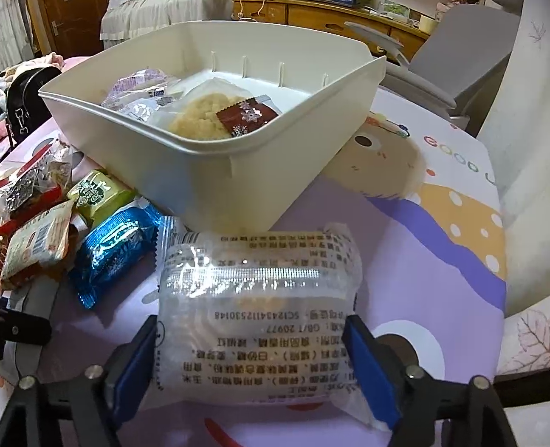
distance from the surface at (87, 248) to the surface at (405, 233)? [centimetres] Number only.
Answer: 21.4
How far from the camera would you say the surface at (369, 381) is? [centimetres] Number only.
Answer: 7.4
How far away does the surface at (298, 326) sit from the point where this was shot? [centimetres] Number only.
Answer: 9.3
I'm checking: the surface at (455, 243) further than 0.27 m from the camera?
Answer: No.
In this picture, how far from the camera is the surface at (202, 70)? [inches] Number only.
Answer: 13.5
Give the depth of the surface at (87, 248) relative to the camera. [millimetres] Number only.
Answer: 126
